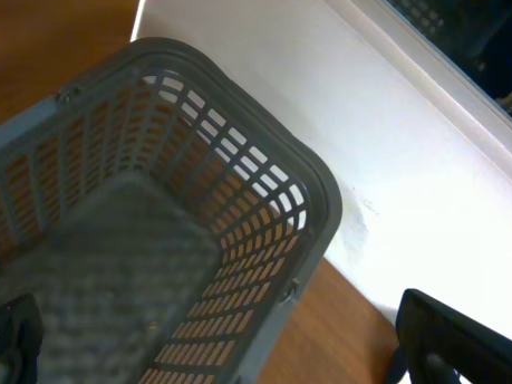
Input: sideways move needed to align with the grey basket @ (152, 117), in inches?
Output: left by 3.9
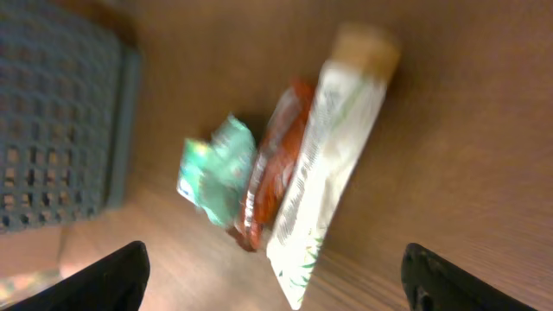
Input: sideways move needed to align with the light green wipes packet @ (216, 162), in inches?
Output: left by 2.4
